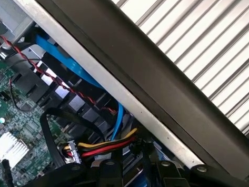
Relative to the camera, the spot at pixel (178, 42) sits at a depth of 32.2 centimeters.
The z-distance from the camera to the spot at pixel (62, 19) is 14.2 centimeters.
A string stretched from the spot at pixel (178, 42) to the case wall at (149, 83) would measure 19.8 centimeters.
Measured from the camera, the closer of the case wall at (149, 83) and the spot at pixel (22, 100) is the case wall at (149, 83).
In camera coordinates, the spot at pixel (32, 173) has a depth of 32.2 centimeters.
In the depth comparison of the spot at pixel (114, 100) and the spot at pixel (245, 108), the closer one is the spot at pixel (114, 100).
The depth of the spot at pixel (12, 17) is 20.7 centimeters.
Going straight from the spot at pixel (114, 100) to the spot at pixel (22, 100) covers 16.5 centimeters.
